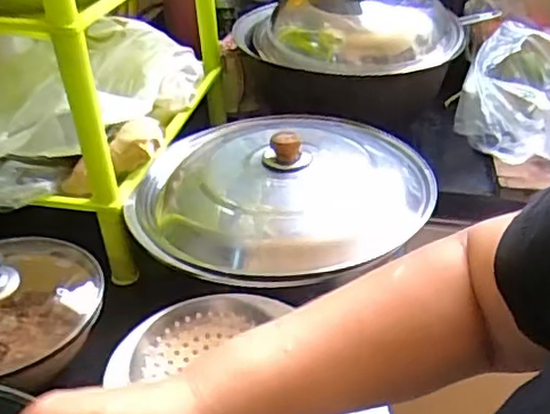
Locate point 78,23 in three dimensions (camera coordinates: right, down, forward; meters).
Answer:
(-0.180, -0.170, 0.639)

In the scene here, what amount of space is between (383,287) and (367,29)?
25.32 inches

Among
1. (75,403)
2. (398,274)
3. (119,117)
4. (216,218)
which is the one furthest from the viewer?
(119,117)

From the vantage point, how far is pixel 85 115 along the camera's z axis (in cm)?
68.5

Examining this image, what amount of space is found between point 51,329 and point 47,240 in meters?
0.10

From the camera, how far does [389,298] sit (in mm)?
369

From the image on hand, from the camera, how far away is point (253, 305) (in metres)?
0.64

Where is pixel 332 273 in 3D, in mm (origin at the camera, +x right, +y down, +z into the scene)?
(56, 65, 615)

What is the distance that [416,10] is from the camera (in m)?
0.95

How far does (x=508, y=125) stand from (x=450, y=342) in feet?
1.96

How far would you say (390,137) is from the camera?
2.708ft

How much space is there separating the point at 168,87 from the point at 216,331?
404 millimetres

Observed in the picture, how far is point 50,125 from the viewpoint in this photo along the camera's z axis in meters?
0.77

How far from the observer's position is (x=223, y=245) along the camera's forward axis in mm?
682

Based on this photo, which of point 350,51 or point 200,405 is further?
point 350,51

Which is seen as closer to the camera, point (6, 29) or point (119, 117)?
point (6, 29)

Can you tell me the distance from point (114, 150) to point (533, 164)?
585 millimetres

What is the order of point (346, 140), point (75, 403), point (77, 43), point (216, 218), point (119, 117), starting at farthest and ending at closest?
1. point (119, 117)
2. point (346, 140)
3. point (216, 218)
4. point (77, 43)
5. point (75, 403)

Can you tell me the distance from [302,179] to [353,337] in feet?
1.23

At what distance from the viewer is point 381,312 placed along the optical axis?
14.31 inches

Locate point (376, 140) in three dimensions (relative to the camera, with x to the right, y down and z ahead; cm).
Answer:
(13.0, -8.4, 80.8)

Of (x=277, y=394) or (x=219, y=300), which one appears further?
(x=219, y=300)

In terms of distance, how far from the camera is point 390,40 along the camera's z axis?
0.94 m
